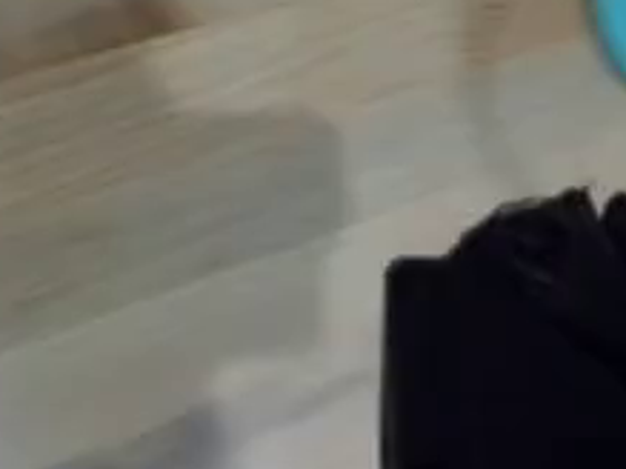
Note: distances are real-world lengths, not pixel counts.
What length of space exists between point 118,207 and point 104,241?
1.3 cm

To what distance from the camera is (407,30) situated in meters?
0.415

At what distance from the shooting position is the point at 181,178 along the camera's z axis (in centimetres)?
39.1

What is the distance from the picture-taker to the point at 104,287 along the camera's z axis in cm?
38.6

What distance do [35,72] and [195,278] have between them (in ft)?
0.314

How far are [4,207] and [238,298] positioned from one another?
9.3 centimetres

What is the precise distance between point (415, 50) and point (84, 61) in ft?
0.434

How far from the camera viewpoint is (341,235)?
418mm

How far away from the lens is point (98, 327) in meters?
0.388

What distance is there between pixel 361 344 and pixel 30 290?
0.434ft

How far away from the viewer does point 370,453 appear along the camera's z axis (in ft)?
1.423

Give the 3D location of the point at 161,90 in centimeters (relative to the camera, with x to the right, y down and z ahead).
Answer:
(-5.6, -5.4, 38.4)

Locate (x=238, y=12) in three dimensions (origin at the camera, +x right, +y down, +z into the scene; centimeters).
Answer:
(-2.8, -8.4, 39.0)

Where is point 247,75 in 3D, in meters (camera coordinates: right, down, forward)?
(-0.025, -0.061, 0.394)

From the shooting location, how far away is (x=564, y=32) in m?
0.441

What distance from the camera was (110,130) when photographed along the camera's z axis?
0.379 m

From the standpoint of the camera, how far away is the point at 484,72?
1.411ft

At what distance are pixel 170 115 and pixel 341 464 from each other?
0.516ft
